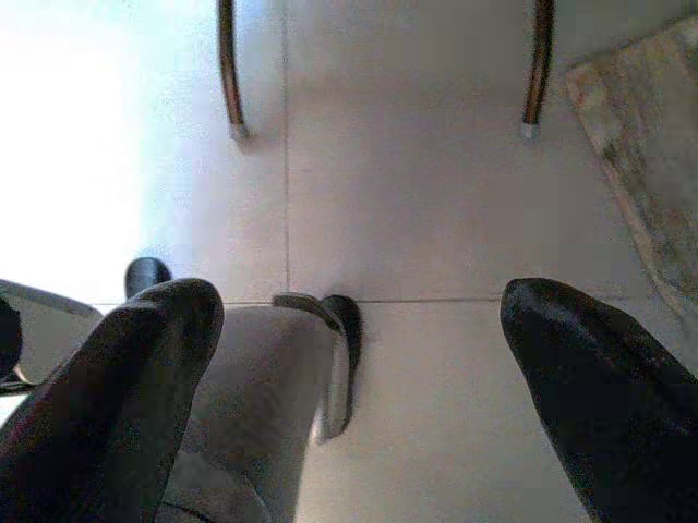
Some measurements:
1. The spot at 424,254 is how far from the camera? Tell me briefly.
About 59.9 centimeters from the camera.
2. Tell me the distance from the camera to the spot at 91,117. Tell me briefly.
I'd say 62.3 centimeters.
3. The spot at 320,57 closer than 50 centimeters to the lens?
No.
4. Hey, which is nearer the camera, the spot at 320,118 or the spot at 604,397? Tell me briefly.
I'd say the spot at 604,397.
